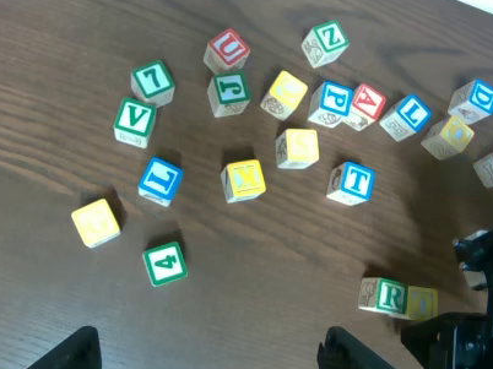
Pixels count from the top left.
Suppose the yellow block near [287, 90] is pushed on its right side, camera view. Does it slide toward the yellow cube near [97, 226]?
yes
Which would be the incorrect pick if the instruction was 'take the one on the left in this view', the yellow block near [287, 90] or the green cube near [164, 262]?
the yellow block
If y counts upward from the bottom of the image, does min(y of the yellow block near [287, 90], y of the yellow cube near [97, 226]) equal the y of the yellow block near [287, 90]?
no
